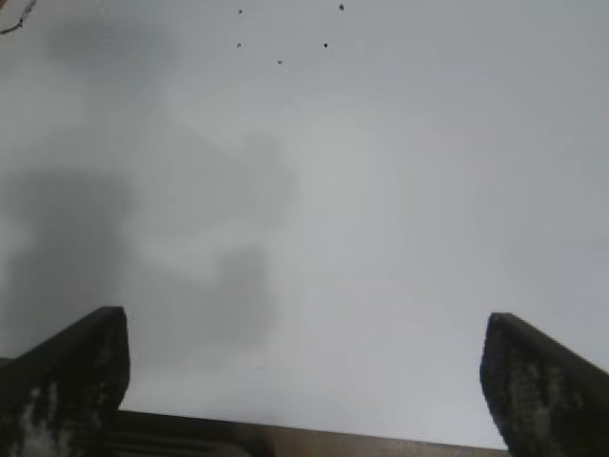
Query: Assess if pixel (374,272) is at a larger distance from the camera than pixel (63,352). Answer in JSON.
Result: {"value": true}
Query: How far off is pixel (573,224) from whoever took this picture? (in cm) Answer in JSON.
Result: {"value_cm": 39.1}
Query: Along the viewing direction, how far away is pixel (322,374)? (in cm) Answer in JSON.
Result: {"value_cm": 32.5}
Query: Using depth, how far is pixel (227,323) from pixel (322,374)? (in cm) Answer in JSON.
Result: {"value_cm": 7.3}
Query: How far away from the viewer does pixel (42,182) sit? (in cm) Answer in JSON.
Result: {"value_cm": 38.8}
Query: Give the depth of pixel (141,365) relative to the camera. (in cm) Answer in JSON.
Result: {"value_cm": 32.4}
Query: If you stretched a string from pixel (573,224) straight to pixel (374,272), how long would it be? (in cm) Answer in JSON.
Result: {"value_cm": 16.8}
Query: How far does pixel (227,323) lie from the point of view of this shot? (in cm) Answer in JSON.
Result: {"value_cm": 34.0}
